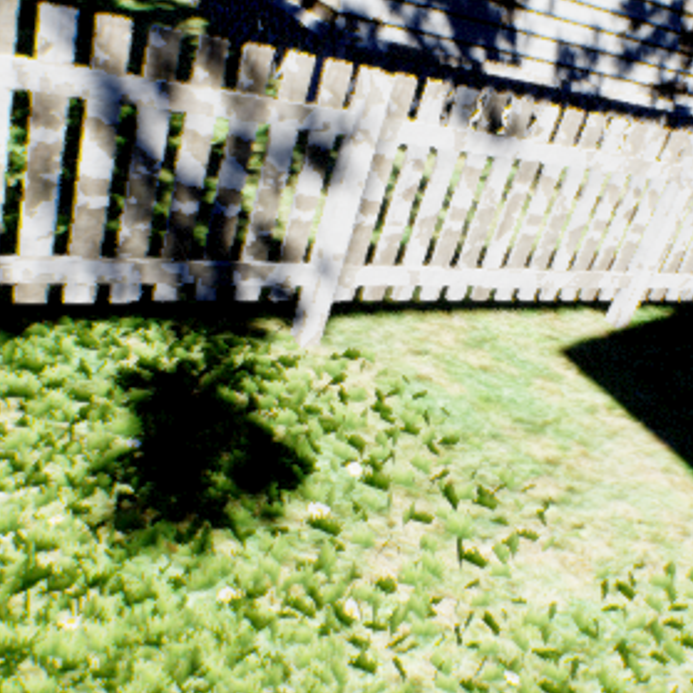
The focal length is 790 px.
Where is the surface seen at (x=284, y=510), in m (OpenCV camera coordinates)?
(-0.21, 0.62, 3.13)

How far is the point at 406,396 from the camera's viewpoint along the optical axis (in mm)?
4086

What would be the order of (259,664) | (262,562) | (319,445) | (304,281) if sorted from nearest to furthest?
1. (259,664)
2. (262,562)
3. (319,445)
4. (304,281)

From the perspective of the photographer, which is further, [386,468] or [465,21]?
[465,21]

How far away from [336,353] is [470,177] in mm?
1192

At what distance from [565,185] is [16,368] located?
9.94 feet

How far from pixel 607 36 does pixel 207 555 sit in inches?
329

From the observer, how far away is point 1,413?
329 centimetres

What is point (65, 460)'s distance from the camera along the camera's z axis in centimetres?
309

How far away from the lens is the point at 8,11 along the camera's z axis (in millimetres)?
2919

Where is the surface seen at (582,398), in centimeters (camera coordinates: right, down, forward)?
(138, 30, 447)

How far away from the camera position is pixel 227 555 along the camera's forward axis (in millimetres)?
2799

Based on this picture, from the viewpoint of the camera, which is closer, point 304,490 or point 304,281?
point 304,490

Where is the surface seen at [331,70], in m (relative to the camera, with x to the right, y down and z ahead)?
(-0.05, -1.24, 3.54)

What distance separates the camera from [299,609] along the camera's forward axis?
277 cm

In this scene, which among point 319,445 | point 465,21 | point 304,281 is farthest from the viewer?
point 465,21

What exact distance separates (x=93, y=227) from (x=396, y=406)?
1606 millimetres

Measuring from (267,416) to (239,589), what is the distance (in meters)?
0.92

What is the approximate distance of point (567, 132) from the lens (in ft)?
14.2

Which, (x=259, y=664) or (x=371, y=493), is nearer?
(x=259, y=664)

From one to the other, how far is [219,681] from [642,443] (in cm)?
267

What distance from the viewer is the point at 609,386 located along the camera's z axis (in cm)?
467

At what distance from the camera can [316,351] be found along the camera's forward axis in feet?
14.0
